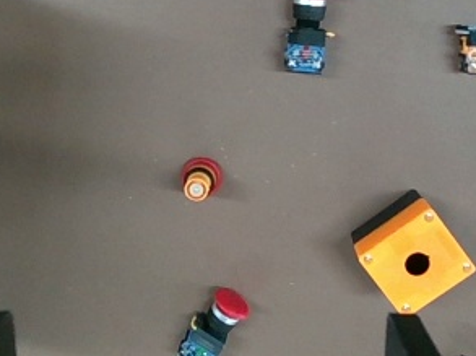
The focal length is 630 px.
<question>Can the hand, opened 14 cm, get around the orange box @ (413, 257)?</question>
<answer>yes</answer>
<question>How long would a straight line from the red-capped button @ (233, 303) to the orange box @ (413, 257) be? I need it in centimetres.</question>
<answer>about 17.6 cm</answer>
